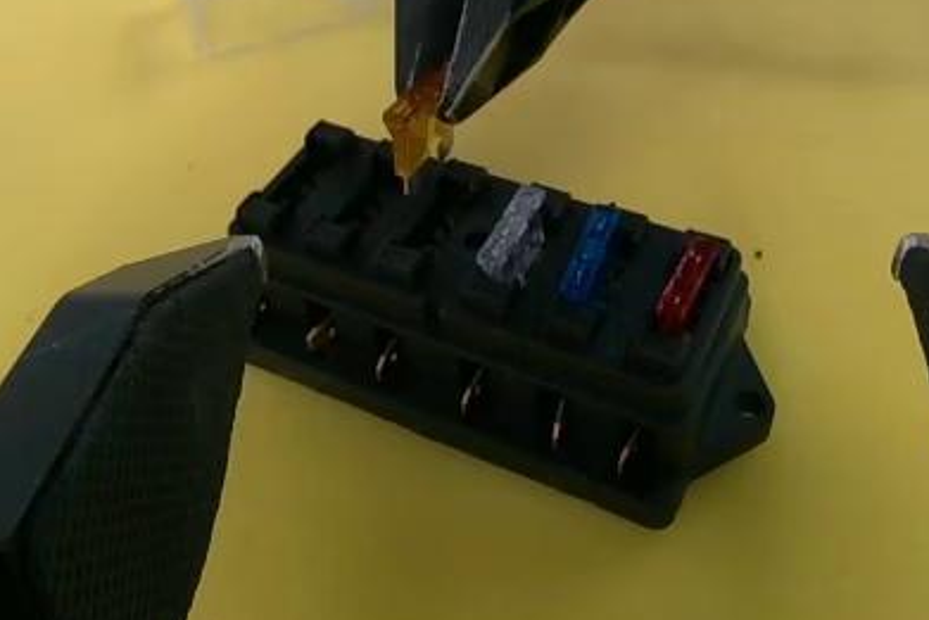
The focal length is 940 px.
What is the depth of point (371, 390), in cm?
17.3
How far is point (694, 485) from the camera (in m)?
0.17
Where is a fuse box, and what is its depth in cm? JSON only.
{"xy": [507, 350], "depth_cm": 15.7}
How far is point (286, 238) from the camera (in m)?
0.17
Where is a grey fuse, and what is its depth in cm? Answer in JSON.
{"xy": [512, 233], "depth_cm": 16.3}
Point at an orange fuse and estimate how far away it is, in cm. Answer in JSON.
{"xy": [419, 131], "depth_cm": 14.9}
